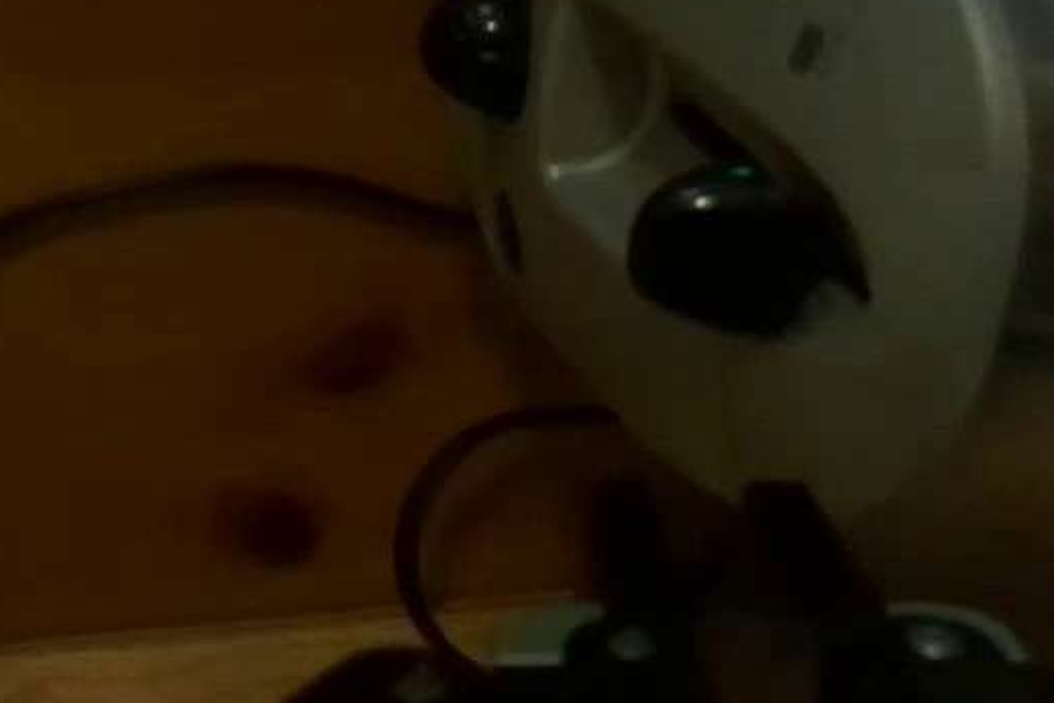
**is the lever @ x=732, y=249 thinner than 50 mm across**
yes

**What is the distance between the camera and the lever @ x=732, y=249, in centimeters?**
17.9 cm, roughly.

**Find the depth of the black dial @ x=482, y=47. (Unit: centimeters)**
Maybe 24.8 cm.

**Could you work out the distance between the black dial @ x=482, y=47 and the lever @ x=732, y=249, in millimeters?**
The distance is about 85 mm.

